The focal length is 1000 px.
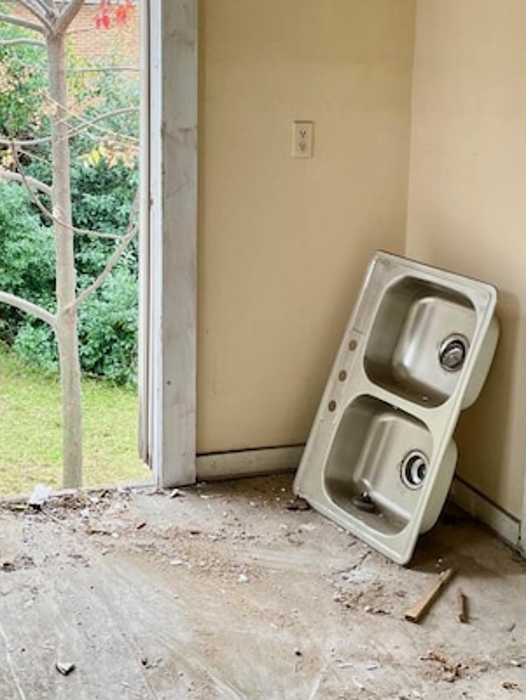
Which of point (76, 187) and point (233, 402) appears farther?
point (76, 187)

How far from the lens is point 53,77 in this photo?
4787 mm

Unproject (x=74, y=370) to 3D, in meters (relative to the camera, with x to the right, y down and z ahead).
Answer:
(-0.96, 0.10, 5.11)

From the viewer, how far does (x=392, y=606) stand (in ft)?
8.93

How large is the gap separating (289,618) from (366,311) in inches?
41.0

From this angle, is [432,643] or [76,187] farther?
[76,187]

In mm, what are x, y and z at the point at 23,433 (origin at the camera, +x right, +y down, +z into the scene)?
(-1451, 496, 6146)

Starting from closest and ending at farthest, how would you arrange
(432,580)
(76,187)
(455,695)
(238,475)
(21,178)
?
1. (455,695)
2. (432,580)
3. (238,475)
4. (21,178)
5. (76,187)

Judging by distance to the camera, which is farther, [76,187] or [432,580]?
[76,187]

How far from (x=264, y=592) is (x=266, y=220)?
113 cm

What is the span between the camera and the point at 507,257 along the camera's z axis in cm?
292

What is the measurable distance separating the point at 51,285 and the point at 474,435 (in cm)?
428

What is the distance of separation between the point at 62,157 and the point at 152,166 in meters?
2.10

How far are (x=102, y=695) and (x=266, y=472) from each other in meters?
1.21

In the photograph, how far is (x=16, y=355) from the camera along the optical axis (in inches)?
267

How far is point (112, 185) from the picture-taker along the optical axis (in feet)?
22.0

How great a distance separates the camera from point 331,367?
134 inches

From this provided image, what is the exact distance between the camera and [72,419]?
515 cm

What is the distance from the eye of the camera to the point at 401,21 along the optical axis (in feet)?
10.3

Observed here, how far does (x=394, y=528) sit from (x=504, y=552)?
320 mm

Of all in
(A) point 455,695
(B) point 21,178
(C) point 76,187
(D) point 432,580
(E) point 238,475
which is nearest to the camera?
(A) point 455,695

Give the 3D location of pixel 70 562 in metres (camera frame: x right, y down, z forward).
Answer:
(-0.53, 0.58, 2.86)

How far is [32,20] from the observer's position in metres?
4.82
